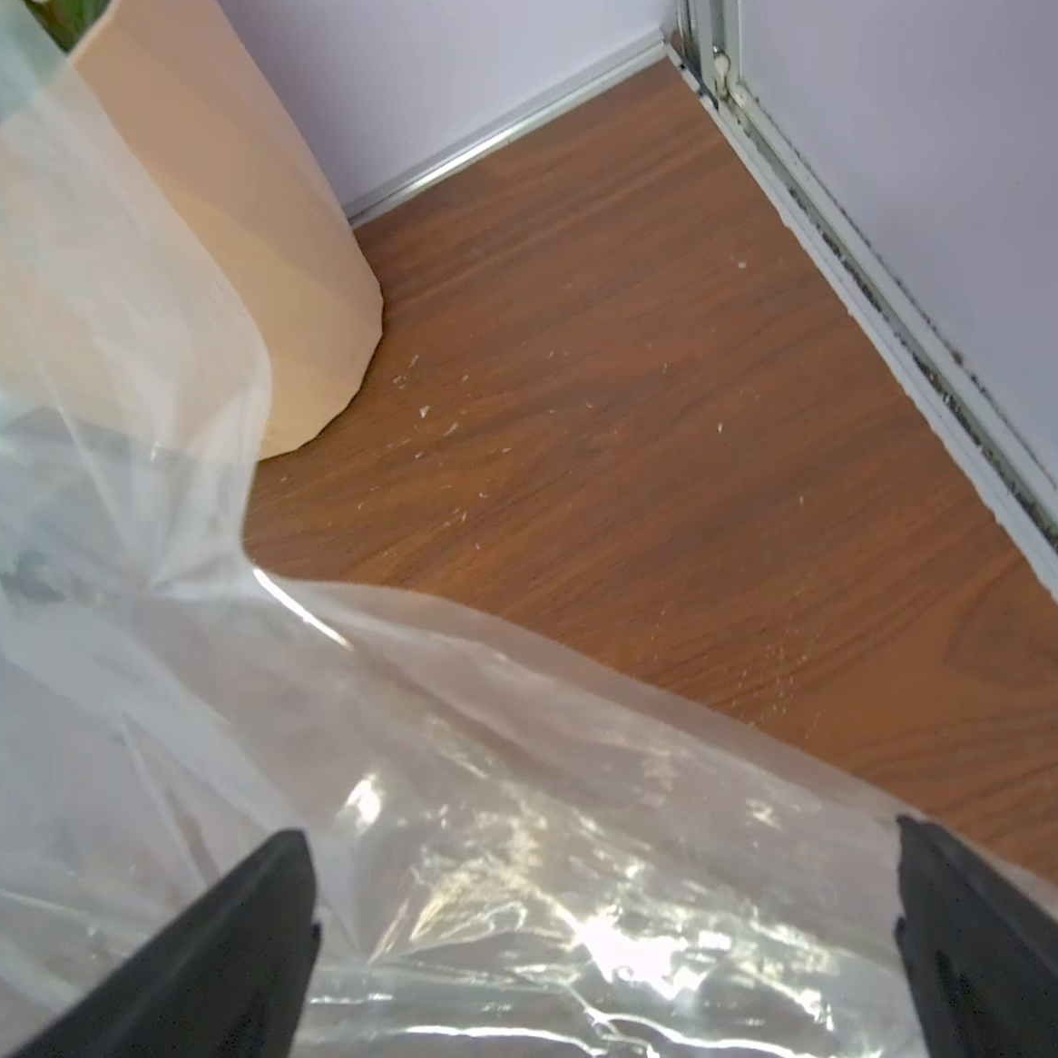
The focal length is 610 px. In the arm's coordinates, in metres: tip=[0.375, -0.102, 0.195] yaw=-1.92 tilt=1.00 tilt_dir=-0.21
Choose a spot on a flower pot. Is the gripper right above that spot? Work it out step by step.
Flower pot: at (167, 69)
Where the gripper would land: (659, 880)
Error right in the image ≈ -0.155 m
Error up in the image ≈ 0.242 m
Image right, in the arm's axes = (cos(yaw), sin(yaw)) = (cos(-1.92), sin(-1.92)) = (-0.342, -0.940)
Image up, in the arm's axes = (-sin(yaw), cos(yaw)) = (0.940, -0.342)
Move = error right * image right + error up * image up = -0.155 * (-0.342, -0.940) + 0.242 * (0.940, -0.342) = (0.280, 0.063) m
Target = tip + move = (0.375, -0.102) + (0.280, 0.063) = (0.655, -0.039) m
Length of the move = sqrt(0.280^2 + 0.063^2) = 0.287 m
Lined up (within 0.02 m)? 0.287 >= 0.02, so no
